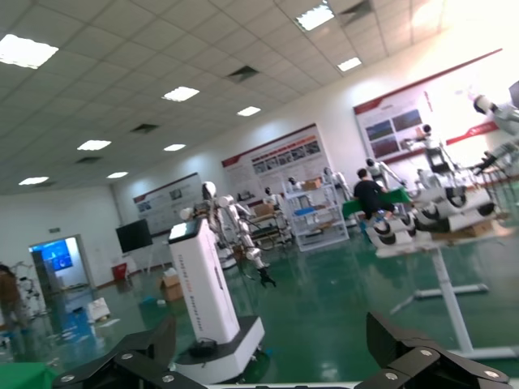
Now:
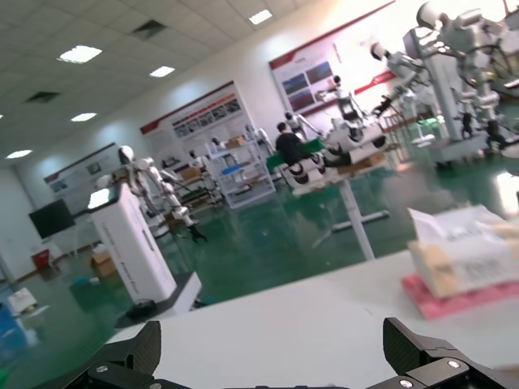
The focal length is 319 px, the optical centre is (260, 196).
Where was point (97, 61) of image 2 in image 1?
[194, 100]
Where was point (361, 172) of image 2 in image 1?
[461, 242]
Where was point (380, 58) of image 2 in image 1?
[485, 112]
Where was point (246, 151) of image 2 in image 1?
[322, 194]
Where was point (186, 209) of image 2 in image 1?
[258, 250]
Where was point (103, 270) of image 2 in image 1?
[170, 294]
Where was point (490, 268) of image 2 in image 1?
out of view
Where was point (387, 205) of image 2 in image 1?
[484, 277]
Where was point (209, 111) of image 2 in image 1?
[289, 151]
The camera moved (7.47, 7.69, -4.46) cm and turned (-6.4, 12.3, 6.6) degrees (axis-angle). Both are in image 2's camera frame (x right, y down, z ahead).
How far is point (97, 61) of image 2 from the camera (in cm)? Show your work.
Same point in image 1: (194, 100)
Lens distortion: small
With the camera's turn undone = (194, 100) rotated by (6.4, -12.3, -6.6) degrees = (99, 64)
Parallax in y = 64 - 61 = 3 px, too small to triangulate
Depth ~ 517.7 cm
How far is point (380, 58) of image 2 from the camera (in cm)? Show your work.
Same point in image 1: (485, 112)
Lens distortion: small
With the camera's turn undone = (485, 112) rotated by (6.4, -12.3, -6.6) degrees = (389, 65)
Parallax in x = 389 - 380 = 9 px, too small to triangulate
Depth ~ 295.1 cm
